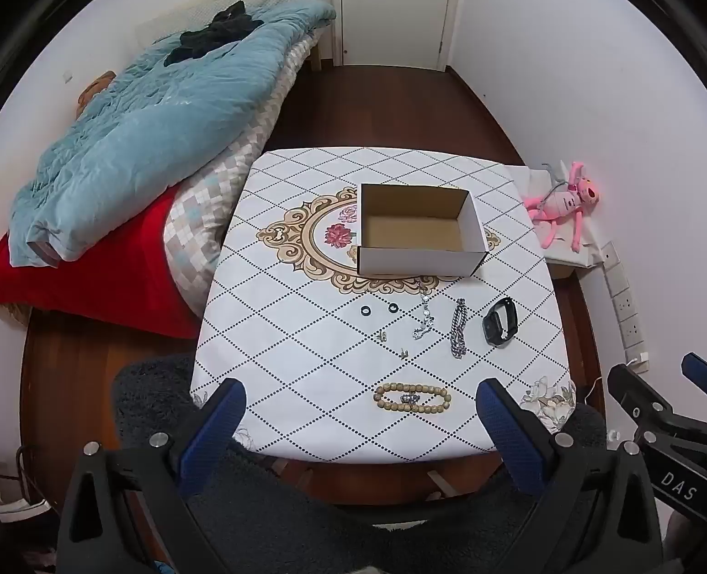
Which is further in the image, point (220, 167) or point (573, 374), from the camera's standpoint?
point (573, 374)

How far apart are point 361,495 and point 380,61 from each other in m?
2.67

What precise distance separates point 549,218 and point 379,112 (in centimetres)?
110.2

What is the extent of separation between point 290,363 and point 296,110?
157.1 centimetres

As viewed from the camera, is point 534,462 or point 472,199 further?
point 472,199

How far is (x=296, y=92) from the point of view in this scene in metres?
1.52

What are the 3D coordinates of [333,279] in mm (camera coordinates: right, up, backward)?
(-29, 11, -406)

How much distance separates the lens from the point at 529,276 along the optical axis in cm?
40.8

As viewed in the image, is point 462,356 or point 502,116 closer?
point 462,356

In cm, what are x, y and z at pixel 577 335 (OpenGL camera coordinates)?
(83.5, -17.1, -79.0)

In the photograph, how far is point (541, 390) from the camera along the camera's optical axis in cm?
32.5

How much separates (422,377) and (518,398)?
0.15 metres

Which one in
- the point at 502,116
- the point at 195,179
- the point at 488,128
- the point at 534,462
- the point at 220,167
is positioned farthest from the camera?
the point at 488,128

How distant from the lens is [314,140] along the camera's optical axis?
124.6 cm

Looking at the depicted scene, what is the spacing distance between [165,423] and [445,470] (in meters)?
0.71

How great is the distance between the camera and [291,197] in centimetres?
48.0

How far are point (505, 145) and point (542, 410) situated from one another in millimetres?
1419

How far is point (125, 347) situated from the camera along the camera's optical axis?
0.80 metres

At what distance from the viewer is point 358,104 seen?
4.663 feet

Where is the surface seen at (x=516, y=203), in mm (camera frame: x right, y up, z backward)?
(327, 173, -482)

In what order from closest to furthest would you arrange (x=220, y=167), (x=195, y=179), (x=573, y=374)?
(x=195, y=179), (x=220, y=167), (x=573, y=374)

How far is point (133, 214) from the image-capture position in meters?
0.38

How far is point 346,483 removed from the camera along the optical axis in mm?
625
